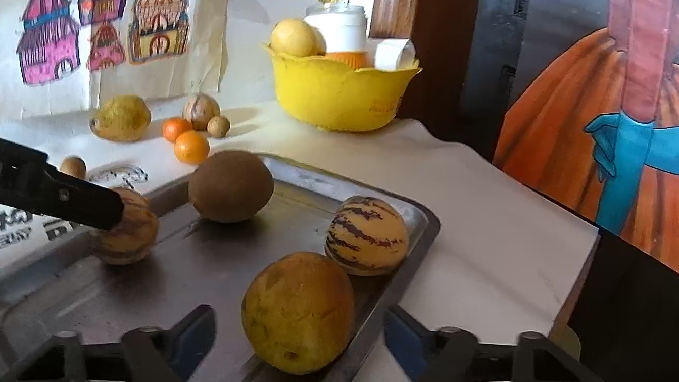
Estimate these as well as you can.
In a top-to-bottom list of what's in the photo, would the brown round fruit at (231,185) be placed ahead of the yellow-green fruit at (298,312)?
yes
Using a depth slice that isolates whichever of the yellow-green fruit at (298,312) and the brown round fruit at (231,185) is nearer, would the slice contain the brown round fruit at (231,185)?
no
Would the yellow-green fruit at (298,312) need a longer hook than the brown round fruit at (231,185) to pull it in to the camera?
no
